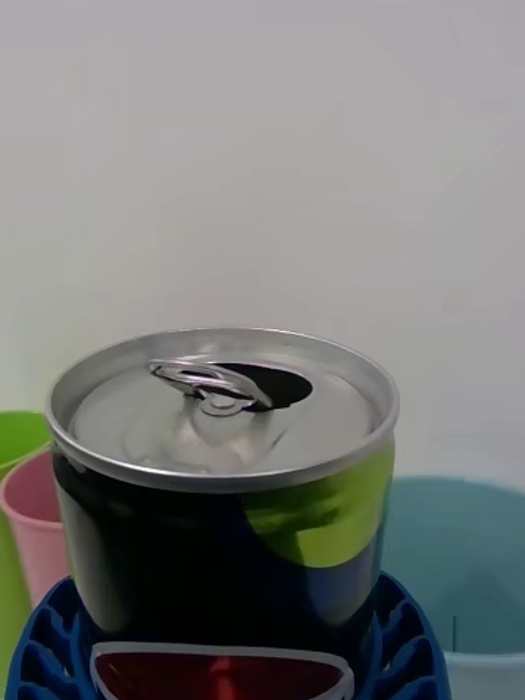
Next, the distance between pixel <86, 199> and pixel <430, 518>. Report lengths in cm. roughly 35.3 cm
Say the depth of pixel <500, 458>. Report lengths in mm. That's 372 mm.
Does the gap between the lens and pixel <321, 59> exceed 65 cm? No.
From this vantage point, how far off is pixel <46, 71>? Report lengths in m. It's 0.458 m away.
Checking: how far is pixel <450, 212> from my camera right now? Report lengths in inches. Approximately 14.3 in.
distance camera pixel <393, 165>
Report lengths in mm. The camera is 370 mm from pixel <393, 165>.
